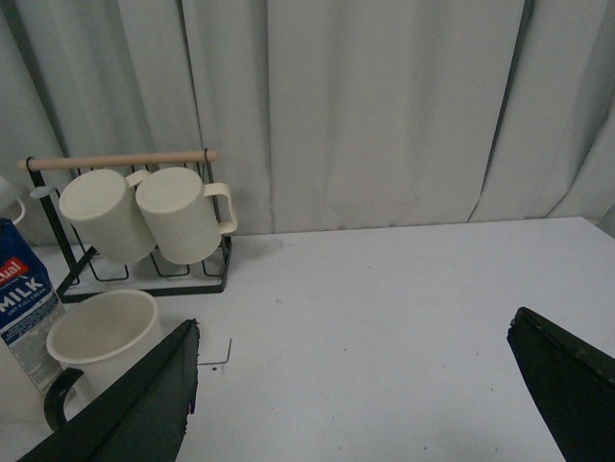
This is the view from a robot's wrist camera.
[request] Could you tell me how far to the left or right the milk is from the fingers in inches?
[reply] Left 9.5 inches
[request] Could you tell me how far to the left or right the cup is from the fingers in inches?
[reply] Left 8.6 inches
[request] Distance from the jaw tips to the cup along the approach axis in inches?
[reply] Roughly 8.3 inches
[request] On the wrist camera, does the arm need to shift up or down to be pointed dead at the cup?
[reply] Down
